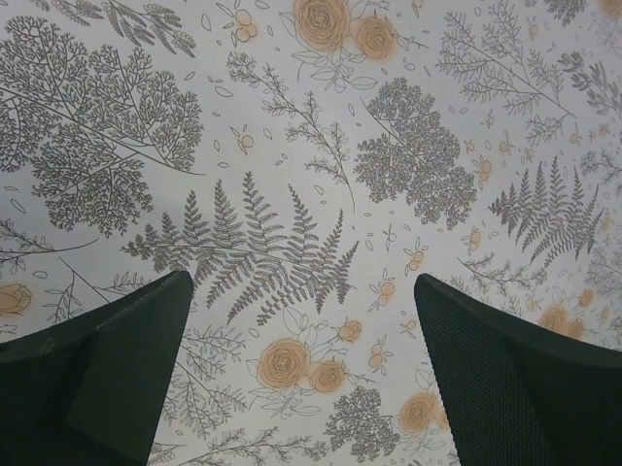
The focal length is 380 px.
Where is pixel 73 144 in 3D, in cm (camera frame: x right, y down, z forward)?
(-12.5, -5.0, 20.5)

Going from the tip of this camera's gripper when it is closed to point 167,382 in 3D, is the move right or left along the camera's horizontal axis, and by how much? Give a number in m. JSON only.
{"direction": "left", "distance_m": 0.045}

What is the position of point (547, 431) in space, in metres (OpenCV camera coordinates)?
(0.045, 0.036, 0.069)

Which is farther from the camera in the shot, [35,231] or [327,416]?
[327,416]

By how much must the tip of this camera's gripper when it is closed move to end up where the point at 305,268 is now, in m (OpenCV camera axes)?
(0.003, 0.005, 0.121)

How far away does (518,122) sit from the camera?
32.0cm

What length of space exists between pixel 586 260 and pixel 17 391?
0.47 m

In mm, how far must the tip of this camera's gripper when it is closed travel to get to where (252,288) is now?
115

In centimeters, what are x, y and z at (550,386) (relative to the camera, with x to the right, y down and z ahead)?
(4.5, 2.7, 6.8)

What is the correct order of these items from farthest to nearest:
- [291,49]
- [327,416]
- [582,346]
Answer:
[327,416] > [291,49] > [582,346]

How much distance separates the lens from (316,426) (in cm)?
30.0

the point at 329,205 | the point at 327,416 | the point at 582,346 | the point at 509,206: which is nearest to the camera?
the point at 582,346

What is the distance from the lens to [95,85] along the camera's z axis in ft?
0.67

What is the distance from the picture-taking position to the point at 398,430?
13.16 inches

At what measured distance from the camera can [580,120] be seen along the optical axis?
348mm

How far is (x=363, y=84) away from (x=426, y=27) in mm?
66

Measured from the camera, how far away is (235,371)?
0.27 m

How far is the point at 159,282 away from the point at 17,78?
0.15m

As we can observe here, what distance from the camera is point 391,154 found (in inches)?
11.01

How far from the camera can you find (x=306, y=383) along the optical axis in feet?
0.95

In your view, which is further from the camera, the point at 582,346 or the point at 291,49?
the point at 291,49

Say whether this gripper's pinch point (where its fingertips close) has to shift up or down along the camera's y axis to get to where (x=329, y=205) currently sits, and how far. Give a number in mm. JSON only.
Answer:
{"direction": "up", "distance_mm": 40}

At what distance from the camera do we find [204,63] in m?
0.22

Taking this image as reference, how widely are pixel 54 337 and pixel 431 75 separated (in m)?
0.28

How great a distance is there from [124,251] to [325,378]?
0.17m

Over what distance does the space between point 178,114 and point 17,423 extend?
0.19 metres
